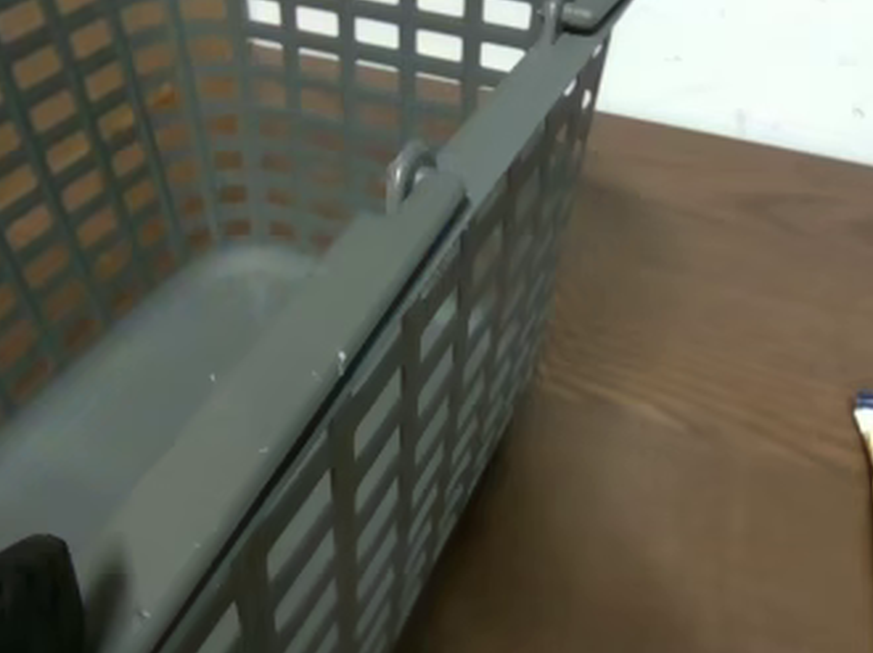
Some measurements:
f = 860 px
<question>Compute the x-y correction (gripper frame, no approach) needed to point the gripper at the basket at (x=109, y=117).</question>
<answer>left by 19.8 cm, down by 5.0 cm</answer>
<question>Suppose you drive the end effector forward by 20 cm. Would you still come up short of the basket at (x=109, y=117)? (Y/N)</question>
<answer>Y</answer>
